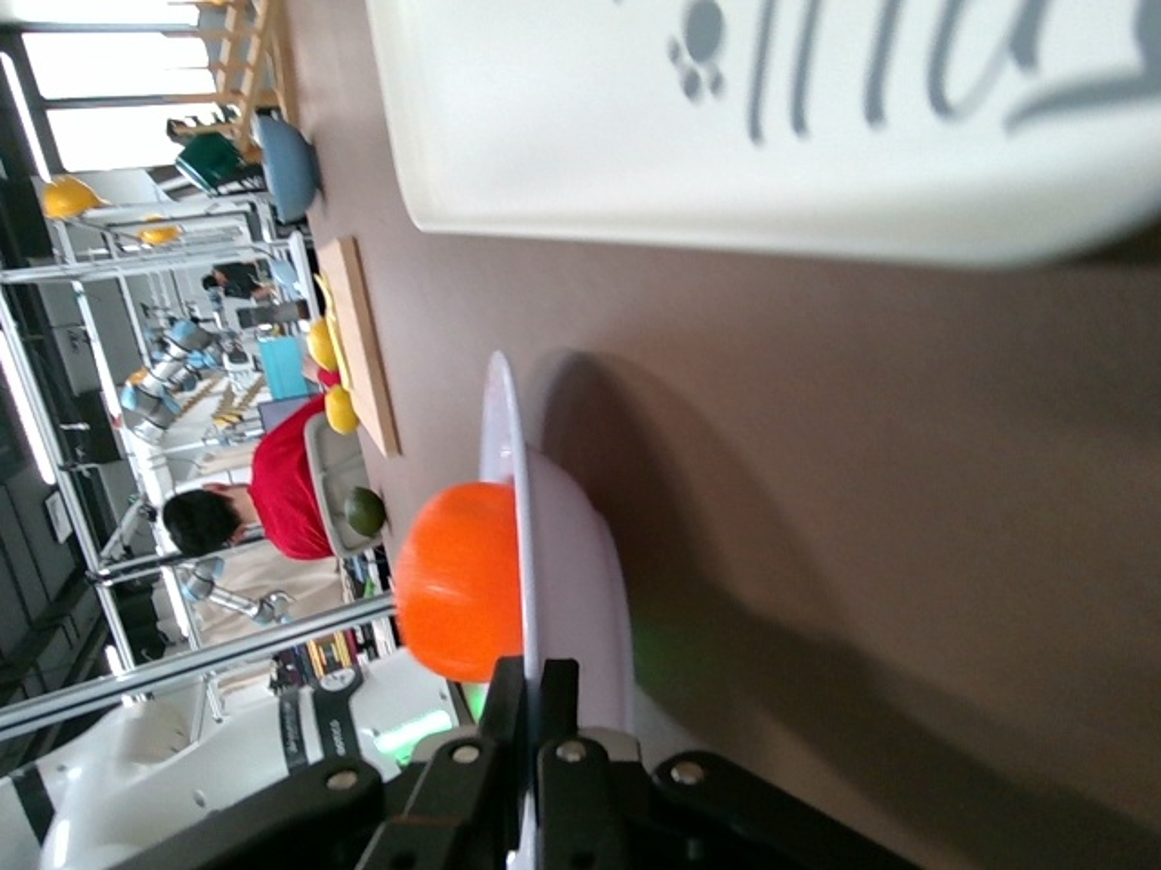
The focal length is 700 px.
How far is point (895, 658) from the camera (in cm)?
13.3
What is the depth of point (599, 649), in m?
0.177
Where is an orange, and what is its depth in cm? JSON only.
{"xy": [458, 566], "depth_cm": 22.2}
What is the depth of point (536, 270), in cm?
26.3
